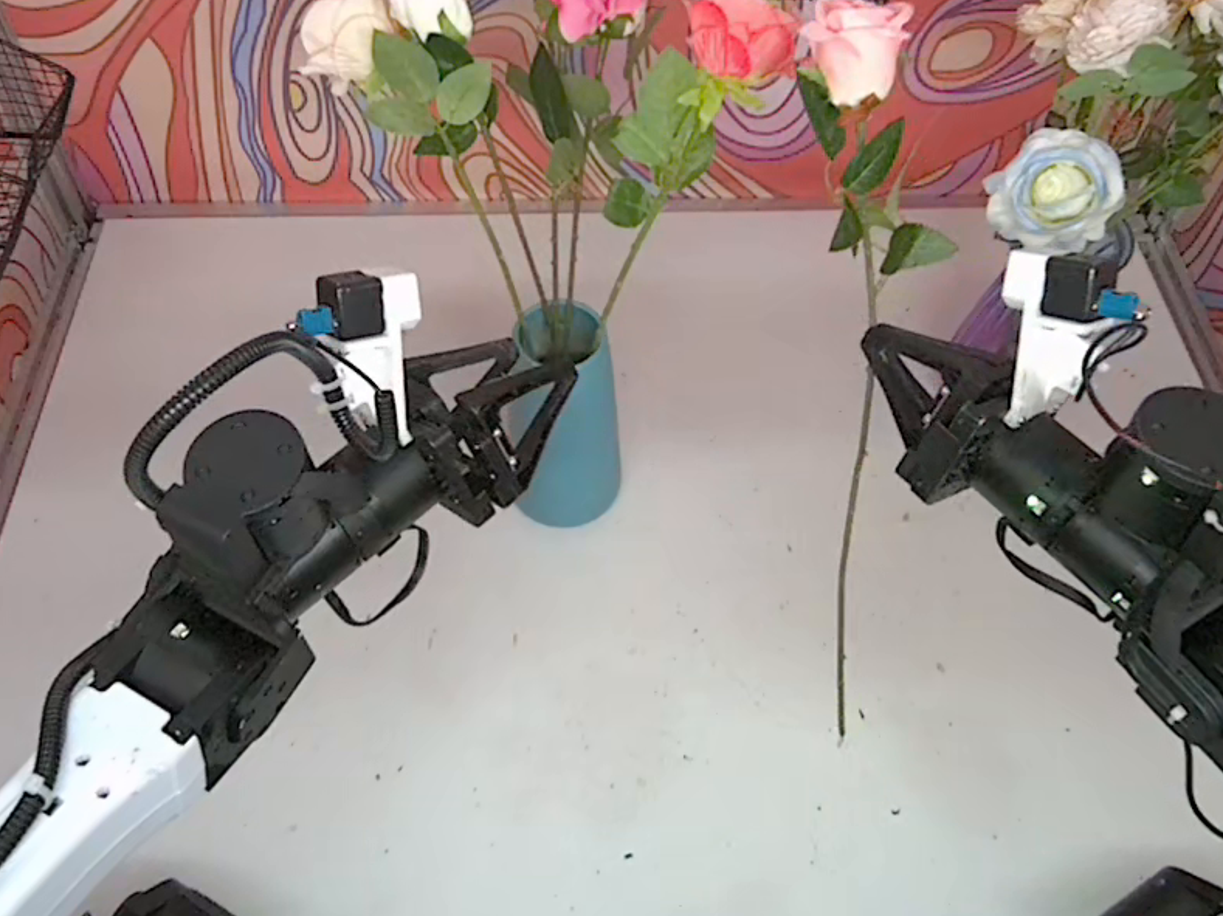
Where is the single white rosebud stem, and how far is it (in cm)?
(440, 81), 76.1 cm
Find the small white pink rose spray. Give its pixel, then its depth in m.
(399, 44), 0.752 m
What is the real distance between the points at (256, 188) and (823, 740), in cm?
81.4
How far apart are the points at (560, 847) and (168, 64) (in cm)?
81.1
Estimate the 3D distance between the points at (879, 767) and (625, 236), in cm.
45.7
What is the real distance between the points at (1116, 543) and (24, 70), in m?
0.805
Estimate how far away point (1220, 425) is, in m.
0.515
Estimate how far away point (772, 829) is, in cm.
83.2
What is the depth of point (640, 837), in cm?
84.2
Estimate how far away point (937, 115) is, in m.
1.194
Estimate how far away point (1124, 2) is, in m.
0.815
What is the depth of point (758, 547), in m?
0.998
